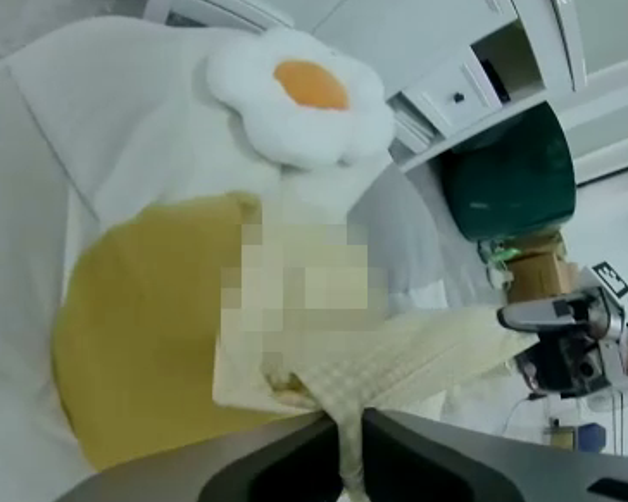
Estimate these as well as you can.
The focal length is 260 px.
Depth estimate for pixel (x=218, y=66), please. (Unit: centimetres)
33.2

Find the distance between pixel (x=523, y=137) and the camera. (Unit: centimetres)
89.9

Does pixel (x=288, y=194) sit beyond the 70 centimetres mark from the camera? Write 1 for yes and 0 for no.
0

which is deeper pixel (x=418, y=166) or pixel (x=183, y=73)
pixel (x=418, y=166)

What's farther from the viewpoint: pixel (x=584, y=370) or pixel (x=178, y=130)?
pixel (x=178, y=130)

